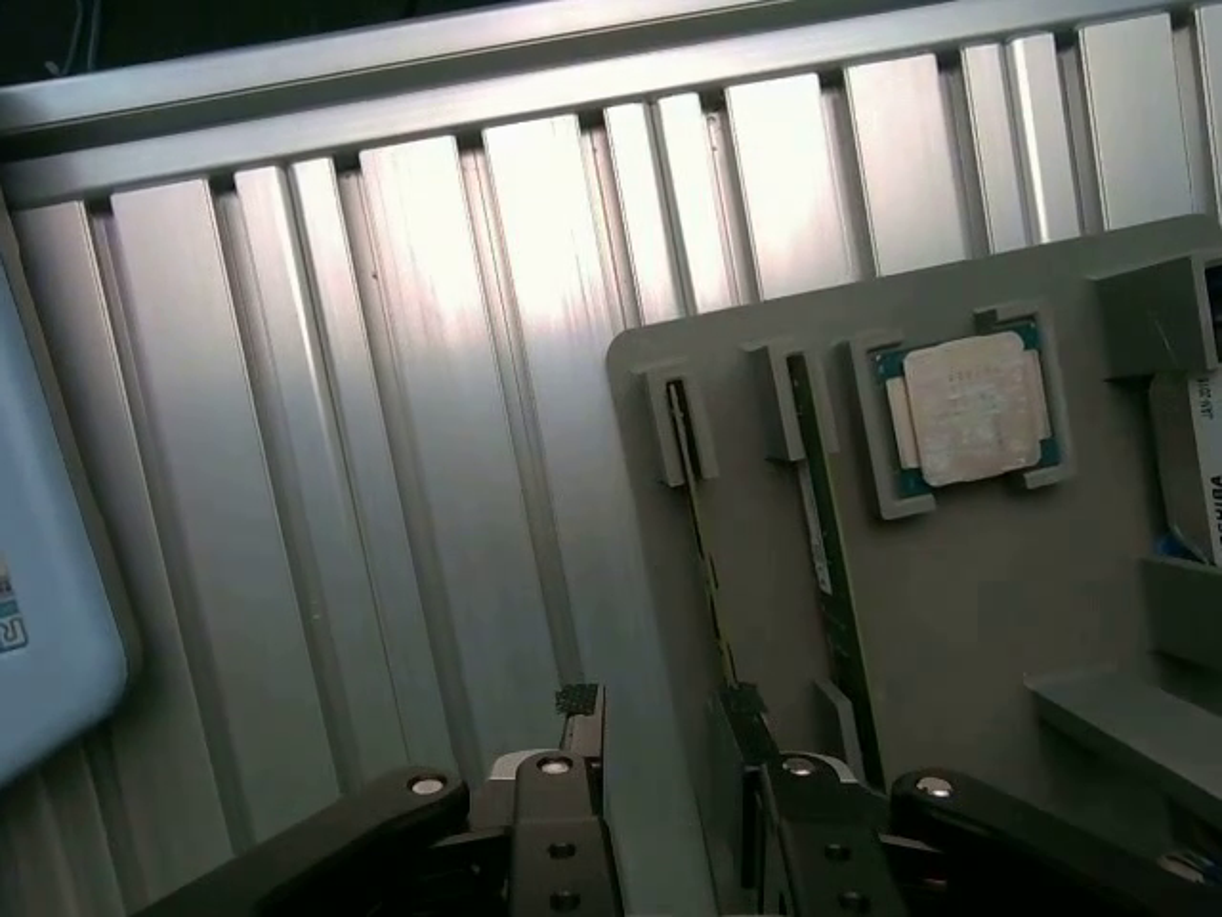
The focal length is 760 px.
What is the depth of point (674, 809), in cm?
25.3
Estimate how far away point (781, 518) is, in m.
0.243
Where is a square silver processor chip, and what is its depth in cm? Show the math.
Position in the image: (969, 409)
Edges: (895, 424), (1043, 394)
Apparent size = sqrt((1043 - 895)^2 + (424 - 394)^2) = 151 px
Physical size: about 4.8 cm
Depth = focal length * physical size / apparent size = 760 * 4.8 / 151 = 24.2 cm
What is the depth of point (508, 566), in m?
0.248
